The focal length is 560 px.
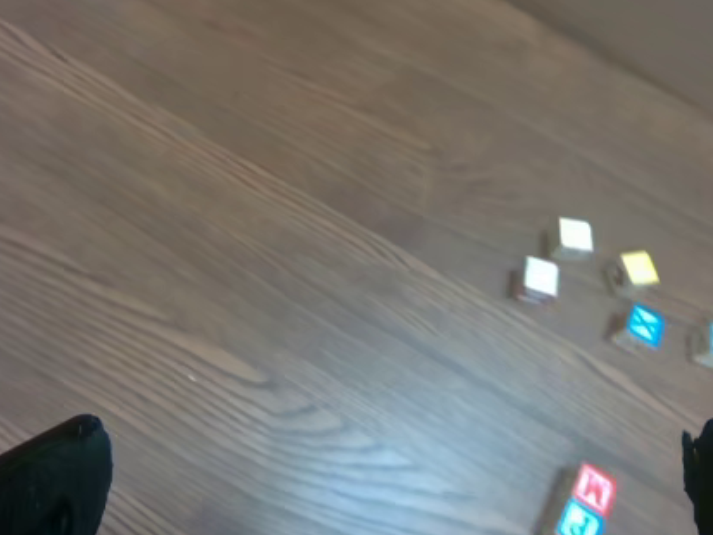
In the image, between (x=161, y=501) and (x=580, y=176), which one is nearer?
(x=161, y=501)

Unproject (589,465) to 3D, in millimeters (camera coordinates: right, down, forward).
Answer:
(184, 156, 431)

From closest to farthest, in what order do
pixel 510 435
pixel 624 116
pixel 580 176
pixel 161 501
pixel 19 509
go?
pixel 19 509
pixel 161 501
pixel 510 435
pixel 580 176
pixel 624 116

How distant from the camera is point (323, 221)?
1.692ft

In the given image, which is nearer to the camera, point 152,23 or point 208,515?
point 208,515

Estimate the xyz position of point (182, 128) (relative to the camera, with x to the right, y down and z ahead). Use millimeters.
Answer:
(-162, -130, 535)

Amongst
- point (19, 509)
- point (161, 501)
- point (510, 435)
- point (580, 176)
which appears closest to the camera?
point (19, 509)

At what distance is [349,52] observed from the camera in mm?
600

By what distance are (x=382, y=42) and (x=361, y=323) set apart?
0.325 m

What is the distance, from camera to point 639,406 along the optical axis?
0.487 m

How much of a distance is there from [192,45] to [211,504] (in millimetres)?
432

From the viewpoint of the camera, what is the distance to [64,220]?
48.4cm

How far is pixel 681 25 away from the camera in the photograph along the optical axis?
1.926ft

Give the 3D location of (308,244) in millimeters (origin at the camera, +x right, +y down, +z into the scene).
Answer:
(-42, -21, 505)

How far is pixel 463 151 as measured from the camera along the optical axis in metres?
0.570

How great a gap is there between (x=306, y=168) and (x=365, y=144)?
66 mm

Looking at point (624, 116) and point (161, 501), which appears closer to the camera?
point (161, 501)

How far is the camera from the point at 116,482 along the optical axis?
41.3 cm

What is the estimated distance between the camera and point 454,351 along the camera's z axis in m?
0.485

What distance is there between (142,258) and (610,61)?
57.2 centimetres

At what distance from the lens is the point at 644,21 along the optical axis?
60.7 centimetres

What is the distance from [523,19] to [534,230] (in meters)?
0.292

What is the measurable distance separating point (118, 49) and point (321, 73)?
20.0 cm
